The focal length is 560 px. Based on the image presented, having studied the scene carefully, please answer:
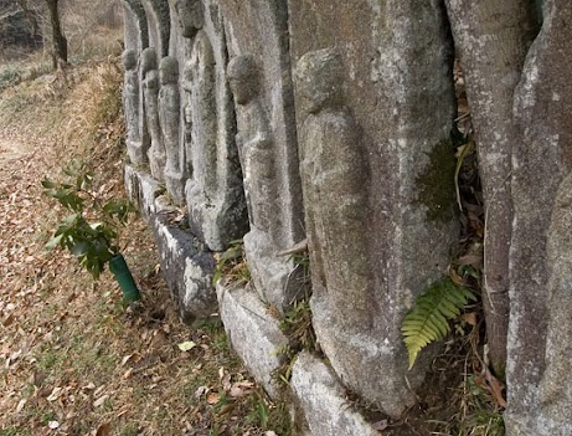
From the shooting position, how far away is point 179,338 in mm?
3325

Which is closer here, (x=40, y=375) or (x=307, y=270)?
(x=307, y=270)

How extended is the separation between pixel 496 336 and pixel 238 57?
1.54 meters

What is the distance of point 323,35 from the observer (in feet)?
5.92

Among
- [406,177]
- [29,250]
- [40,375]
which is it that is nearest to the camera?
[406,177]

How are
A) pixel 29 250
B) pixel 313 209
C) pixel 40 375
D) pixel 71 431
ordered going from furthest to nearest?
1. pixel 29 250
2. pixel 40 375
3. pixel 71 431
4. pixel 313 209

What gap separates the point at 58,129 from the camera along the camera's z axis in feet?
27.4

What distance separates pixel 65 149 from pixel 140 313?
14.5 feet

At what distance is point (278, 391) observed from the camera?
2433 millimetres

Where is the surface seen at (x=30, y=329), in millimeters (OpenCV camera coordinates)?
(-1951, 852, 4128)

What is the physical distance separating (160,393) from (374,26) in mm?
2199

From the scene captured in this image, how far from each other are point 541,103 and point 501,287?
0.51m

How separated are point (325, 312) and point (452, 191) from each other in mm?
665

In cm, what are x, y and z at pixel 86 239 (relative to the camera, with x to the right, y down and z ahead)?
(-127, 14, 348)

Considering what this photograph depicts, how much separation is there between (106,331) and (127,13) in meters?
3.16

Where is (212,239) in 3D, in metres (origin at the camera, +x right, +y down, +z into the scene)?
(-0.43, 0.12, 3.19)

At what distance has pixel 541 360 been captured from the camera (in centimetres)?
137

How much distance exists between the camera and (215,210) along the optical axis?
3184 mm

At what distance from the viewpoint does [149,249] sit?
445 centimetres

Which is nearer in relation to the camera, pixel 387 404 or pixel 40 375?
pixel 387 404

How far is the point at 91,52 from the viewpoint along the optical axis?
557 inches

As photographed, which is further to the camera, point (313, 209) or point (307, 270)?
point (307, 270)

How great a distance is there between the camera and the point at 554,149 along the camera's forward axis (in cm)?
123
